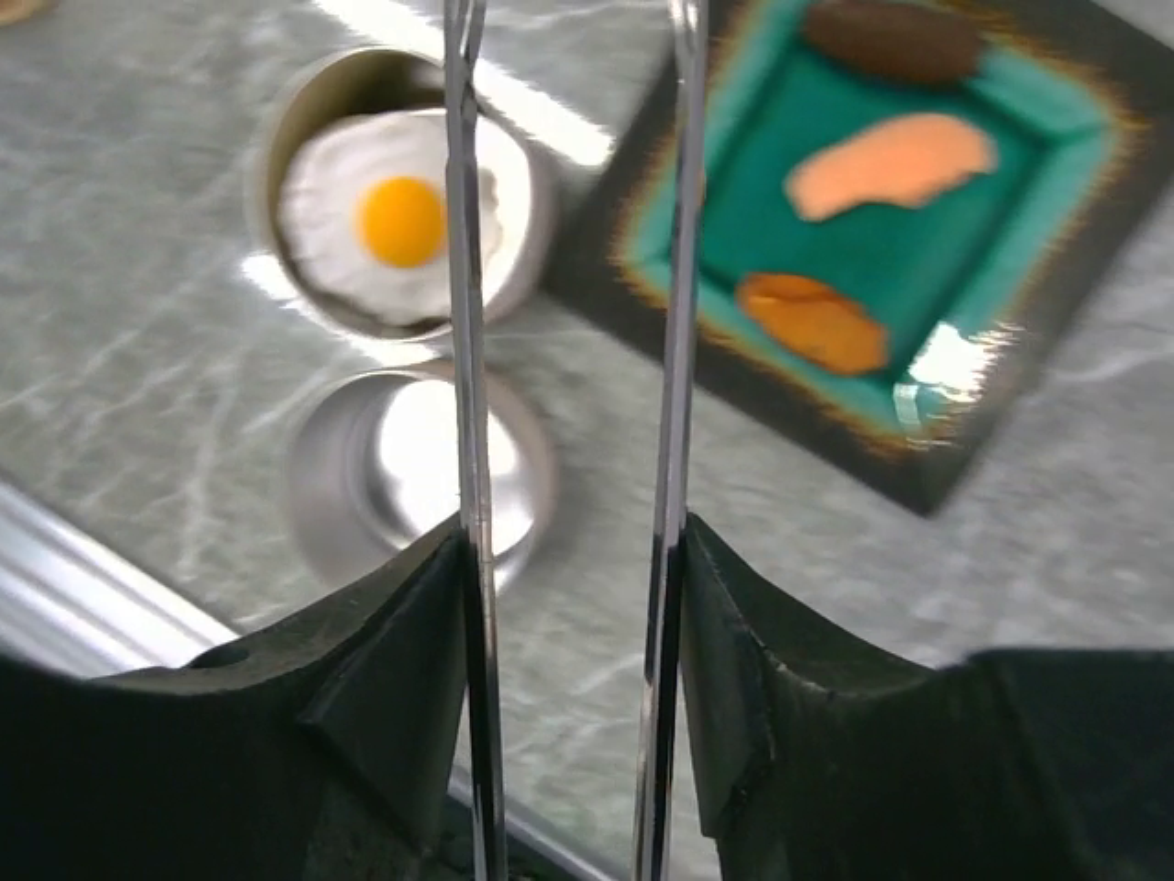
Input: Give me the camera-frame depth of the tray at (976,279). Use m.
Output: 0.311 metres
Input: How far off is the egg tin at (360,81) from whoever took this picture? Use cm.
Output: 29.0 centimetres
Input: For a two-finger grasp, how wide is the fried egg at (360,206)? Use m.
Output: 0.069 metres
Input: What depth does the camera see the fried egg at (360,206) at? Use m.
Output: 0.298 metres
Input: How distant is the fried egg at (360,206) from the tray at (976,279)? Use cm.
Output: 26.5 centimetres
